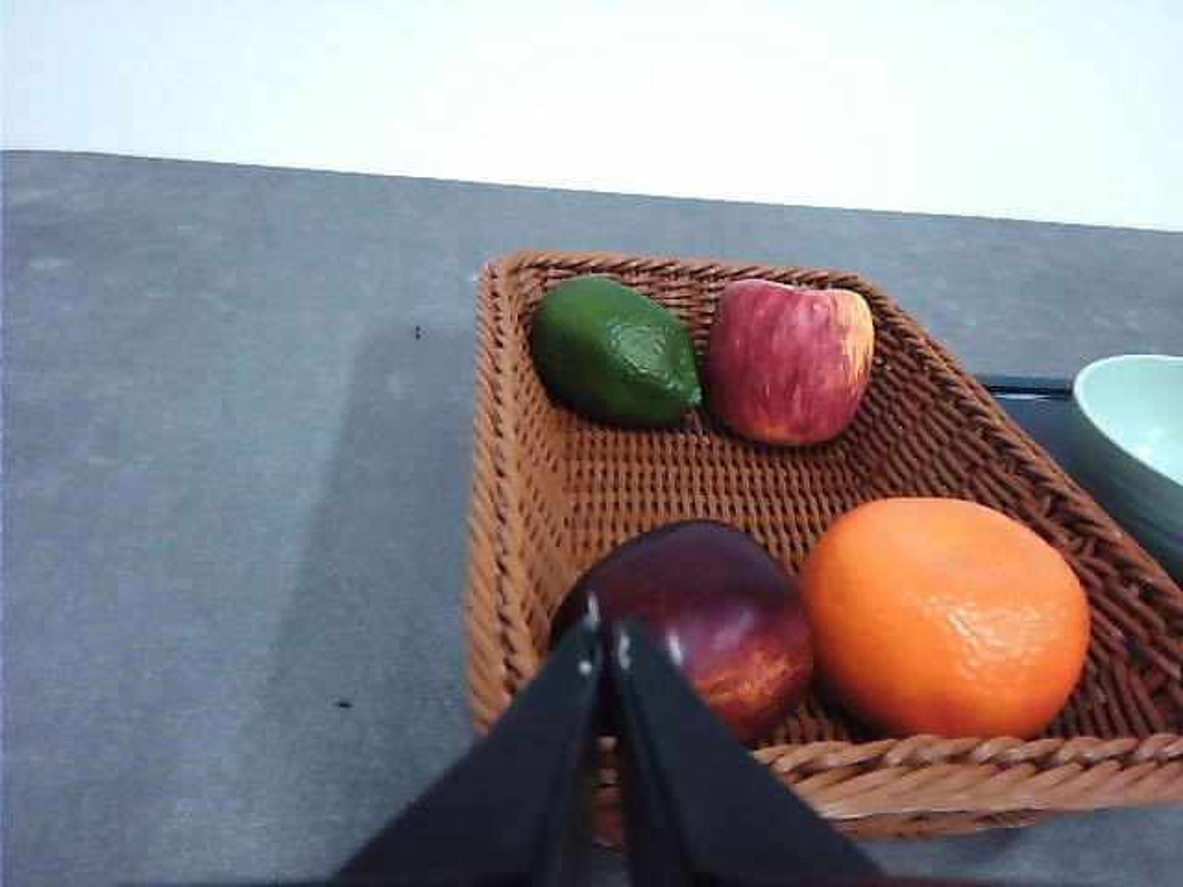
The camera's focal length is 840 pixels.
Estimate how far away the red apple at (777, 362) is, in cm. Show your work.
Real size ≈ 6.8 cm
Edge pixels: (706, 354), (869, 374)
Apparent size = √((869 - 706)² + (374 - 354)²) = 164 px
Distance from the camera = focal length × real size / apparent size = 840 × 6.8 / 164 = 34.8 cm
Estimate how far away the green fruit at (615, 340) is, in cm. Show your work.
Real size ≈ 6.2 cm
Edge pixels: (615, 281), (615, 424)
Apparent size = 424 - 281 = 143 px
Distance from the camera = focal length × real size / apparent size = 840 × 6.2 / 143 = 36.4 cm
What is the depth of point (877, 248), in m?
0.664
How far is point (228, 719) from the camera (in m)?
0.241
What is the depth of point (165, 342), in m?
0.415
